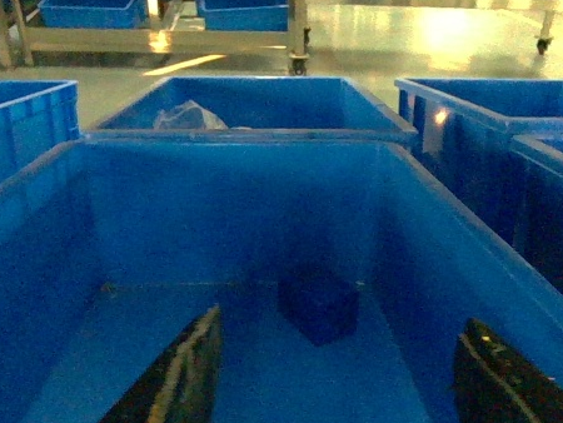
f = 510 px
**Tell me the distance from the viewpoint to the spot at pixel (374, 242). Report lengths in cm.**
51

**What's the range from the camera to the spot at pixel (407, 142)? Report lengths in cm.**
52

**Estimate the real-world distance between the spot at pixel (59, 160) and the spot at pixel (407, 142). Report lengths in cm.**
33

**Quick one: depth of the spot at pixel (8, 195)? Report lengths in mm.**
354

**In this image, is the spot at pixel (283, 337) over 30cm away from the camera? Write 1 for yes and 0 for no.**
1

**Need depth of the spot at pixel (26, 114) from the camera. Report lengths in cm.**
75

